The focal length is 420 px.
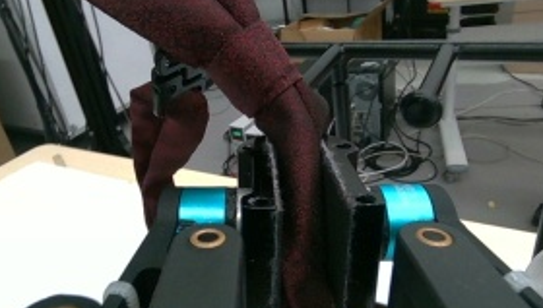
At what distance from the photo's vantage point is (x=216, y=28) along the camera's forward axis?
8.7 cm

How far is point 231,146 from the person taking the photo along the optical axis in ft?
6.056

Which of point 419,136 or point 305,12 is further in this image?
point 305,12

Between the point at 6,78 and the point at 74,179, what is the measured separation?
1.768m

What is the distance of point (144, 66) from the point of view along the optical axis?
7.498 ft

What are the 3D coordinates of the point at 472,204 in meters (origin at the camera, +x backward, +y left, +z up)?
(-1.397, -0.649, -0.164)

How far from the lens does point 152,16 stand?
3.32 inches

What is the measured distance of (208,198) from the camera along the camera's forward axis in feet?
0.280

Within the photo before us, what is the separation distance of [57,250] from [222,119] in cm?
183.2

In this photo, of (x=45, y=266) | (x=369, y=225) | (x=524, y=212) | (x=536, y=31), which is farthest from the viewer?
(x=536, y=31)

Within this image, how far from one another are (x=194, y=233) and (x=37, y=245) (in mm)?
407

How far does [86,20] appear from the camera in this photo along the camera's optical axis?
47.72 inches

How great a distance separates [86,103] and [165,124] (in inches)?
51.22

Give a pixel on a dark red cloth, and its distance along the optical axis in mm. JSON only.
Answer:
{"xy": [266, 78], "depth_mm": 89}

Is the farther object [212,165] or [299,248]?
[212,165]

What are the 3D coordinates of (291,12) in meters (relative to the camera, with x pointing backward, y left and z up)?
(-3.132, -0.147, 1.047)

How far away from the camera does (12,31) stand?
3.498 feet

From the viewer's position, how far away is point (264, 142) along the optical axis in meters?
0.098
